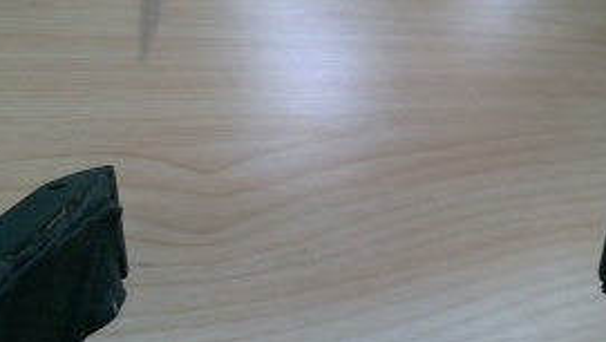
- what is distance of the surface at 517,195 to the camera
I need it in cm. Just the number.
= 17.3
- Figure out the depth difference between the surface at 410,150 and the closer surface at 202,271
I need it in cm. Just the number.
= 4.7
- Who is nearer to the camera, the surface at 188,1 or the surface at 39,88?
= surface at 39,88
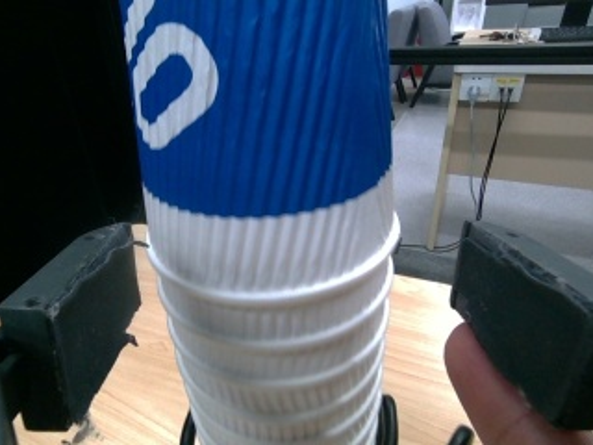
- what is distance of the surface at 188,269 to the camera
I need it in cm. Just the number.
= 10.1
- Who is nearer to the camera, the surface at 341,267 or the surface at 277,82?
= surface at 277,82
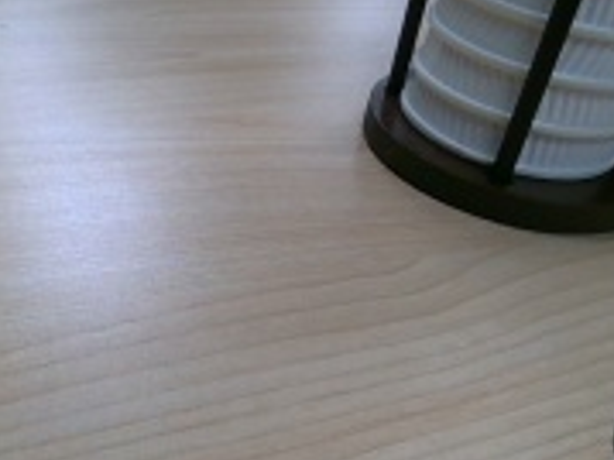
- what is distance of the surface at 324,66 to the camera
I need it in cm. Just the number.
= 34.4
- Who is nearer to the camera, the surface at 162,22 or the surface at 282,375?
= surface at 282,375
